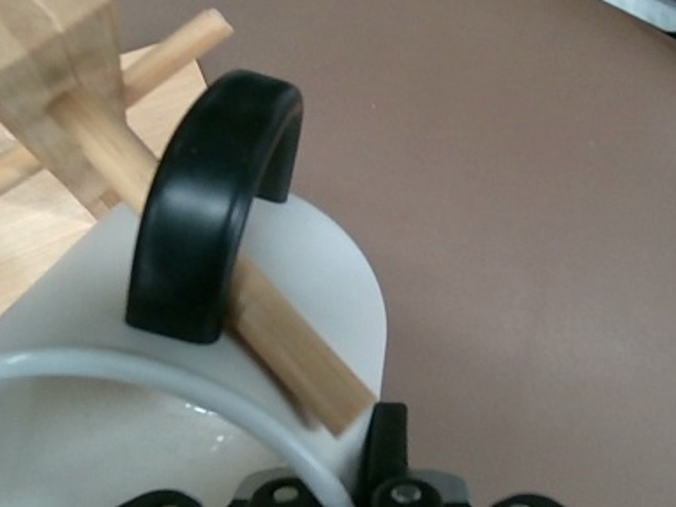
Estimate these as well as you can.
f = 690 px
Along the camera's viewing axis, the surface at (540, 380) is 50.0 centimeters out.
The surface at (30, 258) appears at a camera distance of 40.9 centimeters.
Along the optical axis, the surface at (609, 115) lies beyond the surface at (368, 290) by 35.6 centimeters.
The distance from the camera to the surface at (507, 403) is 49.3 centimeters.
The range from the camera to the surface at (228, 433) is 19.7 centimeters.
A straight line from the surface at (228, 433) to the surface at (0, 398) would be 6.2 centimeters long.
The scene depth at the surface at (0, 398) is 15.5 centimeters.
